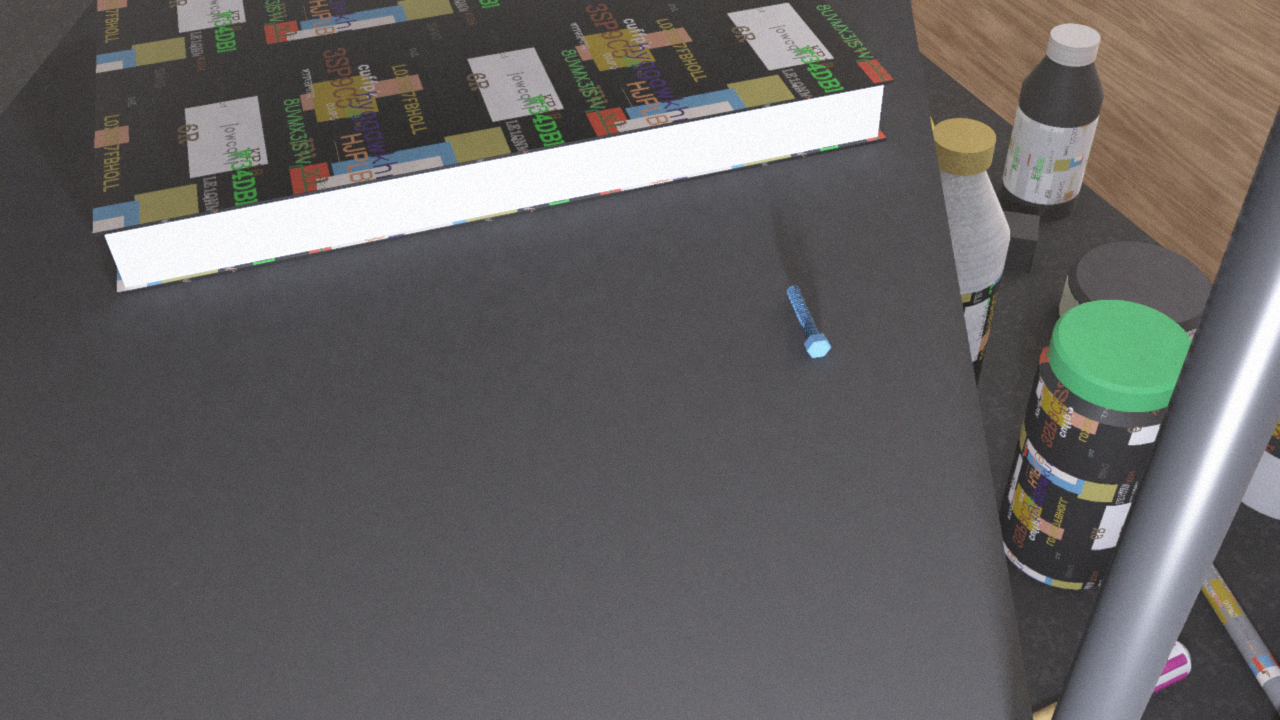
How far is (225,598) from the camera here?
0.23 meters

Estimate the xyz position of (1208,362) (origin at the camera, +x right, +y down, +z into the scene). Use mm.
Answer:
(57, 0, 126)

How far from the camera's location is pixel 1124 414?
548mm

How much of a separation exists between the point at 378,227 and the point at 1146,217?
1.15 metres

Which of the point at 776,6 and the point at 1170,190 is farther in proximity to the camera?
the point at 1170,190

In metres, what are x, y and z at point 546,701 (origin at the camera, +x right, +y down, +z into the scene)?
(-0.016, 0.058, 0.216)

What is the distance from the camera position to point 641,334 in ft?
0.93

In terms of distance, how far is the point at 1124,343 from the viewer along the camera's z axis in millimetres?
557

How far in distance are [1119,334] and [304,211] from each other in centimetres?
39.4

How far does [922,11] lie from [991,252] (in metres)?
1.01

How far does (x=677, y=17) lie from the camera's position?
1.149ft

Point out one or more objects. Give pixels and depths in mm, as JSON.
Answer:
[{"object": "bolt", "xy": [812, 334], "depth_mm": 276}, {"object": "block", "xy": [1021, 241], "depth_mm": 799}]

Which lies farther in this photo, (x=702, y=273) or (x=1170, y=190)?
(x=1170, y=190)

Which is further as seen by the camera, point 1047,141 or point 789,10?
point 1047,141

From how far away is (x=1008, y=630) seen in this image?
224 mm

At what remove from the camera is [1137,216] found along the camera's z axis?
1.31m

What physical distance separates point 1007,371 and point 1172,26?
60.7 cm

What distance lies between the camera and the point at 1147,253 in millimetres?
771
